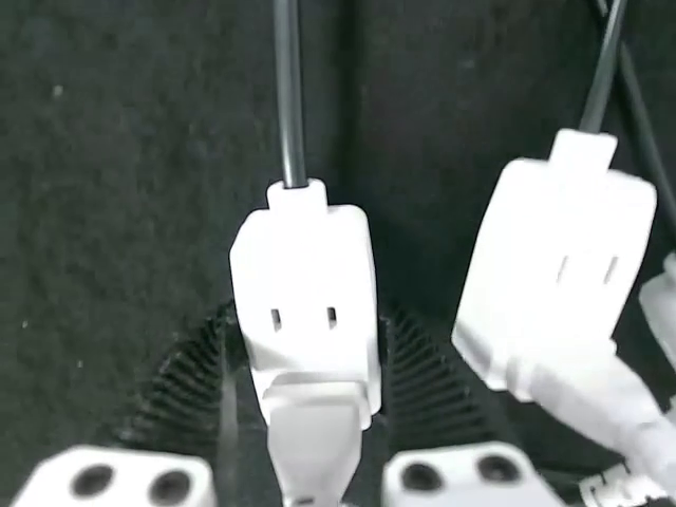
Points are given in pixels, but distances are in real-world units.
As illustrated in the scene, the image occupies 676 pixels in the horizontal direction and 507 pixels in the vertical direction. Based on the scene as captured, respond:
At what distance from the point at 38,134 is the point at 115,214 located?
2.5 cm

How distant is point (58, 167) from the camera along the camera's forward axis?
116 millimetres

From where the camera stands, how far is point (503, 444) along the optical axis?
8.1 cm

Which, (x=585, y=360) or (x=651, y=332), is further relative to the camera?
(x=651, y=332)

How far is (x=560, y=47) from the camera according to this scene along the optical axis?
101mm

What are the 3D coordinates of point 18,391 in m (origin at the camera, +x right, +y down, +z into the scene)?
(-0.094, 0.044, 0.144)

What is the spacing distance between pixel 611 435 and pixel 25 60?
14.3cm

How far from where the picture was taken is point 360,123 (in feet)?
0.359

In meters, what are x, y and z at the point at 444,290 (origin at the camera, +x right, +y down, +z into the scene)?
(0.029, 0.012, 0.125)

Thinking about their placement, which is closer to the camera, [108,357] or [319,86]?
[319,86]

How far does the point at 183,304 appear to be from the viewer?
130 mm

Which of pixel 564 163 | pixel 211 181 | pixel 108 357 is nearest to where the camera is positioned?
pixel 564 163

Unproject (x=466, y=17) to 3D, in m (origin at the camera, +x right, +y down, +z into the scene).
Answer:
(0.028, -0.048, 0.100)

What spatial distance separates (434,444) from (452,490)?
11mm

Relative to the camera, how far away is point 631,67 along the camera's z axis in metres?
0.101

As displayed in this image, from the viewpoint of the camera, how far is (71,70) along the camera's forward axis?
0.106 m

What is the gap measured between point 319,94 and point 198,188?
37mm

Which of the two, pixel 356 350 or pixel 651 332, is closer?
pixel 356 350

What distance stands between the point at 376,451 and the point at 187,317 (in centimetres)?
7.1

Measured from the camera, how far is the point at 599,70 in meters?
0.094

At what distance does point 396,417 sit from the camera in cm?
8.8

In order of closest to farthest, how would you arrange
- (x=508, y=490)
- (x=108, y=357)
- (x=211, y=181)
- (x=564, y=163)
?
(x=508, y=490)
(x=564, y=163)
(x=211, y=181)
(x=108, y=357)

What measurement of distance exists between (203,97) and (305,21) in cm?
2.8
